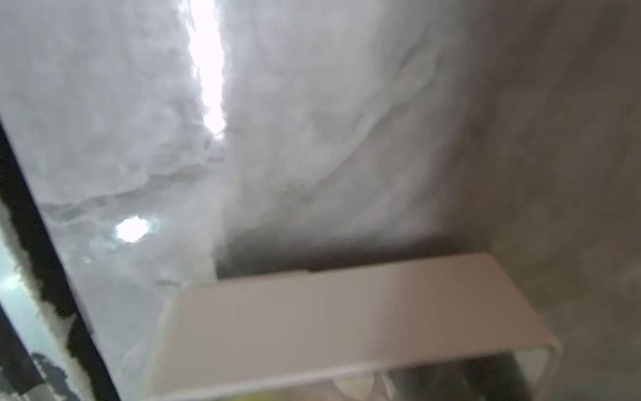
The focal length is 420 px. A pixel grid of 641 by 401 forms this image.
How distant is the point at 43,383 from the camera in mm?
121

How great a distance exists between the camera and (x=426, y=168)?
70mm

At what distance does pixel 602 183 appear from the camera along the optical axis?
2.72 inches

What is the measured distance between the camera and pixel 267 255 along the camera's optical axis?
0.083 metres

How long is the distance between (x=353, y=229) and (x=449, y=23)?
3.7 cm

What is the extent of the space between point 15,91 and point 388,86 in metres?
0.060

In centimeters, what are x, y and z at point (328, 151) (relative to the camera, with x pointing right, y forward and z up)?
(0.1, 6.9, 0.8)

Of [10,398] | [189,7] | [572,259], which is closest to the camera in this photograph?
[189,7]

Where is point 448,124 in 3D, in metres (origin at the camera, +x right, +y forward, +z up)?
(0.020, 0.065, 0.011)

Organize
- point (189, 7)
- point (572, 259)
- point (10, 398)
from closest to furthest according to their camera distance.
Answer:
point (189, 7)
point (572, 259)
point (10, 398)

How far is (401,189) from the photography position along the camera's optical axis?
72 mm

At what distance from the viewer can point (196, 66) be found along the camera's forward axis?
0.063 metres

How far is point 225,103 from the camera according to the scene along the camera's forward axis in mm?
66

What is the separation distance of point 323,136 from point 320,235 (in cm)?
2.0

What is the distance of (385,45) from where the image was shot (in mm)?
59

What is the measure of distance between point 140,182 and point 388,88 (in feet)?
0.152

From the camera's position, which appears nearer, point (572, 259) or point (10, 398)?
point (572, 259)

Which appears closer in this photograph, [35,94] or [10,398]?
[35,94]

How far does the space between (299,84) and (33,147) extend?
0.048m

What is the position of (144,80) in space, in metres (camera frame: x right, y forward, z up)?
(-0.027, 0.064, 0.018)

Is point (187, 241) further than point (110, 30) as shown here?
Yes

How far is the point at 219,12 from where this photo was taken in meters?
0.058

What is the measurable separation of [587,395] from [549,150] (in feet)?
0.221
